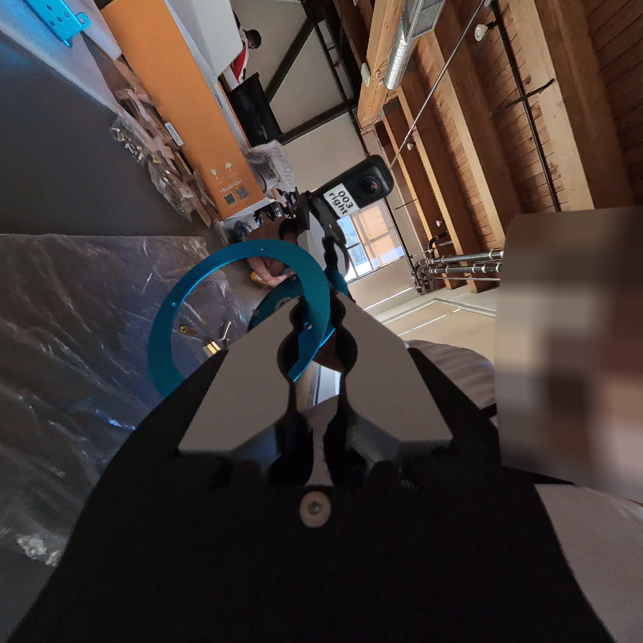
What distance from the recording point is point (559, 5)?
2035 millimetres

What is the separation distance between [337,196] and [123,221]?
223 mm

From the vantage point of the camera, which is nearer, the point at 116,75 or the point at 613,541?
the point at 613,541

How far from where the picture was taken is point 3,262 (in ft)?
0.412

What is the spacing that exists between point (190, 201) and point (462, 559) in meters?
0.406

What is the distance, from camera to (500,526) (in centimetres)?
5.1

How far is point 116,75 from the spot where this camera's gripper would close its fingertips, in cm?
41.0

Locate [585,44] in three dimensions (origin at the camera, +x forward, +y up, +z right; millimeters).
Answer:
(2089, 2146, 2048)

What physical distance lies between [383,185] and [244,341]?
277 mm

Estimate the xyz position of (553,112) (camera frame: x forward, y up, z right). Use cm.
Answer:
(229.9, 178.3, 197.4)

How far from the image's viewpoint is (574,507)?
248 mm

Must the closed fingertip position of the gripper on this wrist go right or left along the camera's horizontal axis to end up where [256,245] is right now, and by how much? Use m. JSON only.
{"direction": "left", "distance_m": 0.044}

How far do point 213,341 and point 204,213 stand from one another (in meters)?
0.226

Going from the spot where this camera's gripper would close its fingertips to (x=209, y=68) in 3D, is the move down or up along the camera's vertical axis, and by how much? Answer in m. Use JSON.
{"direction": "up", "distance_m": 0.531}

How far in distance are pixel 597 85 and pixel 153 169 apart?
3457 millimetres

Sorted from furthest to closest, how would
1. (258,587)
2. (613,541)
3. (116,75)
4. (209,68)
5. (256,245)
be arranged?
(209,68) → (116,75) → (613,541) → (256,245) → (258,587)

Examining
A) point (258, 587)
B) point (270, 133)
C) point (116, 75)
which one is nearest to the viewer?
point (258, 587)

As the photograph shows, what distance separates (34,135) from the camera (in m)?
0.174

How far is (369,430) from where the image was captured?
0.225 feet

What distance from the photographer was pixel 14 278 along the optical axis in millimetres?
127

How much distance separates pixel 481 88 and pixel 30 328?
4634 millimetres

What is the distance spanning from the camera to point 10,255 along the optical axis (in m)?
0.130

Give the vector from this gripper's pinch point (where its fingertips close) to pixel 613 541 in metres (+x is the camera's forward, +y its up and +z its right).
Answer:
(0.073, -0.198, 0.244)

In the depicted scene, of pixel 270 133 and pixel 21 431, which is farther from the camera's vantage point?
pixel 270 133

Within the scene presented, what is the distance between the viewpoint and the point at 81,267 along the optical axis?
0.165 metres

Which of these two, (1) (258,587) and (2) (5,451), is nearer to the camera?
(1) (258,587)

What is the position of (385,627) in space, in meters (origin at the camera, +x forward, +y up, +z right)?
(0.038, -0.043, 0.009)
